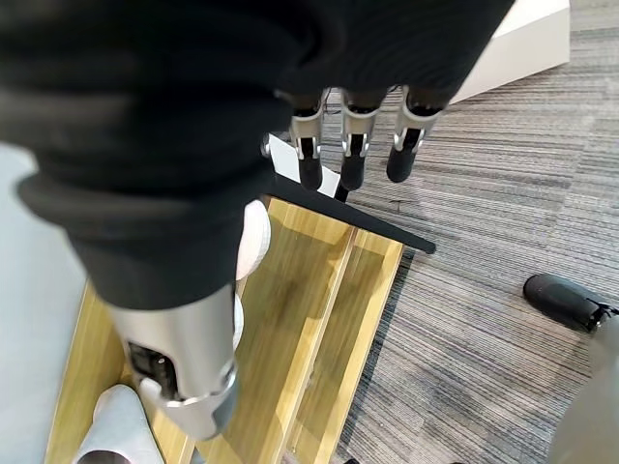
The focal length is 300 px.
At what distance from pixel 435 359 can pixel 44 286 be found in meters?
0.66

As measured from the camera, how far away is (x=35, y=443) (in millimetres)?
436

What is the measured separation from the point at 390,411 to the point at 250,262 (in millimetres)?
543

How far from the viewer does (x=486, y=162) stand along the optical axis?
593mm

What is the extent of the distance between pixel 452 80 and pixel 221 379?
0.09 m

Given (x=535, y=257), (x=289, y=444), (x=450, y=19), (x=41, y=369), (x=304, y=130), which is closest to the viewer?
(x=450, y=19)

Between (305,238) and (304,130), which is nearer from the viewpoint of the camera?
(304,130)

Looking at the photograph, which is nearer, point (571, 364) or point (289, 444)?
point (571, 364)

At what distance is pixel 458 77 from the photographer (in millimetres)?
80

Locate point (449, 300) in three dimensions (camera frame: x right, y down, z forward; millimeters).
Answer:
(304, 110, 601)

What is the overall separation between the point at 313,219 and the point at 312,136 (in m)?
0.35

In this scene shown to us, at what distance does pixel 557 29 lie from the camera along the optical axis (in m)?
0.47

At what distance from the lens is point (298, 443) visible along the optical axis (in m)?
0.64

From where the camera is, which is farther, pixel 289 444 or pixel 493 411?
pixel 289 444

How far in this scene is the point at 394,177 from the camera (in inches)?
7.04

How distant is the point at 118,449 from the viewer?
0.35m

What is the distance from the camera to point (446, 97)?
0.336 feet

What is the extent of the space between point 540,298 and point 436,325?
17.8cm

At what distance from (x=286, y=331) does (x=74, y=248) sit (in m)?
0.46

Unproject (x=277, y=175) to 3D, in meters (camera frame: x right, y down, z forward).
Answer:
(-0.018, -0.068, 0.295)

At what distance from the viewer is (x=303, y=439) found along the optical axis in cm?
63.7

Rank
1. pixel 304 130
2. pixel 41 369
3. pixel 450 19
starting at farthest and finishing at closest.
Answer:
pixel 41 369 → pixel 304 130 → pixel 450 19

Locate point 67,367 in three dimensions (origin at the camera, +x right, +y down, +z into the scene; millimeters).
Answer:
(-312, 168, 412)
